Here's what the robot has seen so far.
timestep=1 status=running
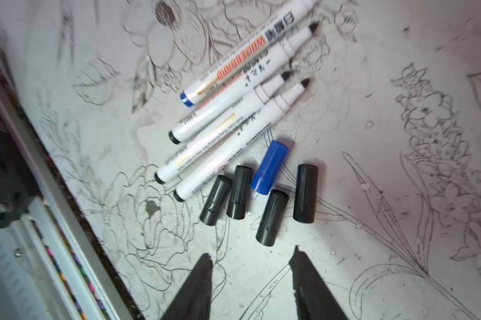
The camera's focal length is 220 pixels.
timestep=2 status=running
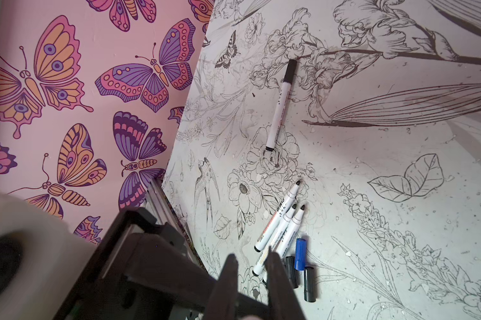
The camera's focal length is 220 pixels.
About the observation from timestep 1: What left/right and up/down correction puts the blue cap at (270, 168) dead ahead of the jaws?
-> Right 1.4 centimeters, up 0.9 centimeters.
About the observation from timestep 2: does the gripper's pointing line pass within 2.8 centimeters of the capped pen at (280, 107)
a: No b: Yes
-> a
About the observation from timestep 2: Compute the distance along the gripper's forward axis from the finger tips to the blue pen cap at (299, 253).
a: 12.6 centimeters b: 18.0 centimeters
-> a
